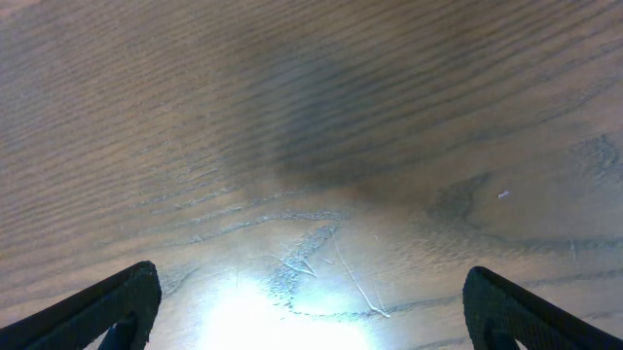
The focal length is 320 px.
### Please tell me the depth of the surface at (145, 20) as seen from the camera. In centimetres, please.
17.7 centimetres

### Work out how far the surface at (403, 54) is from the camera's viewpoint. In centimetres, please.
15.9 centimetres

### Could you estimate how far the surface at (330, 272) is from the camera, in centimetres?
16.0 centimetres

